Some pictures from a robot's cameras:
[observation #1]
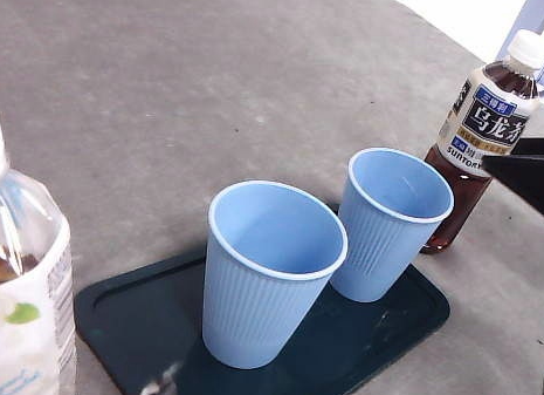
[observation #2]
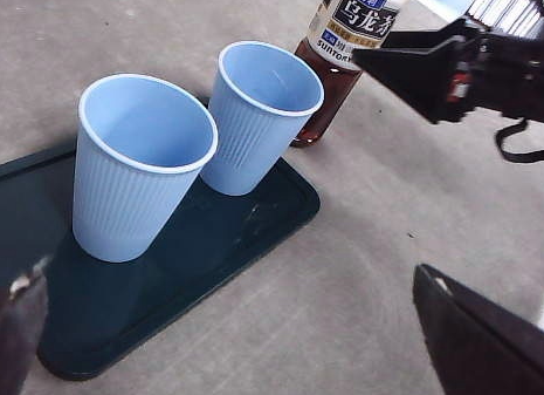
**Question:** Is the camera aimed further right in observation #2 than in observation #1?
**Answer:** yes

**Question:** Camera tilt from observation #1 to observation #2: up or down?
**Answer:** down

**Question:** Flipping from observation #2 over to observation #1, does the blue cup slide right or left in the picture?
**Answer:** right

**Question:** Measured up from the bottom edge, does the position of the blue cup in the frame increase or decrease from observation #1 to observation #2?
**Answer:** increase

